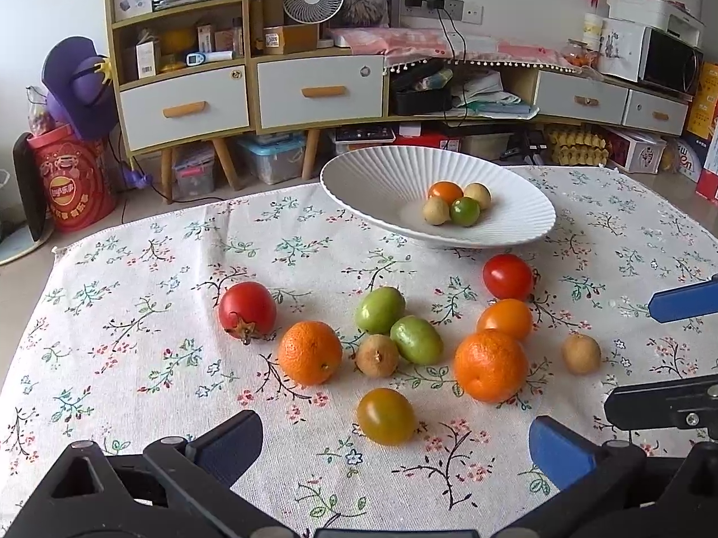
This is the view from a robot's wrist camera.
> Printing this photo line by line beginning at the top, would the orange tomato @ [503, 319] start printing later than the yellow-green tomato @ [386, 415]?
No.
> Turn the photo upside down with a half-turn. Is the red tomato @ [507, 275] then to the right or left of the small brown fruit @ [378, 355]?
Left.
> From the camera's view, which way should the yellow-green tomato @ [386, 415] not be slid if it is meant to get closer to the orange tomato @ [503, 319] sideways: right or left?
Left.
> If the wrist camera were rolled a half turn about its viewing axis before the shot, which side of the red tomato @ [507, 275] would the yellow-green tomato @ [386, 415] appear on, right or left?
Right.
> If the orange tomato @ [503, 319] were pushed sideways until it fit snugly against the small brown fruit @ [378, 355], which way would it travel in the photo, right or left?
Left.
